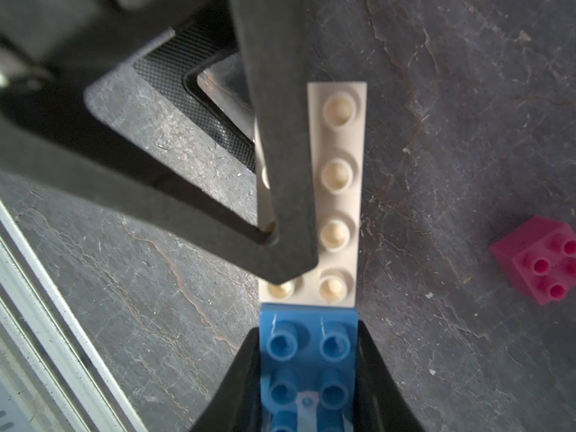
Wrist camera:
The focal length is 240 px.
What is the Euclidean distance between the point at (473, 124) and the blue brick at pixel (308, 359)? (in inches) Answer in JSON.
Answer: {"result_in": 5.7}
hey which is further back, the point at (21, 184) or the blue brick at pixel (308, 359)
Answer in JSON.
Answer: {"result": "point at (21, 184)"}
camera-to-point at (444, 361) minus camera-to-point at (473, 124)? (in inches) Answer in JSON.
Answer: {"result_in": 1.1}
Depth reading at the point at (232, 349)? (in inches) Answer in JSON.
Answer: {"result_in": 7.0}
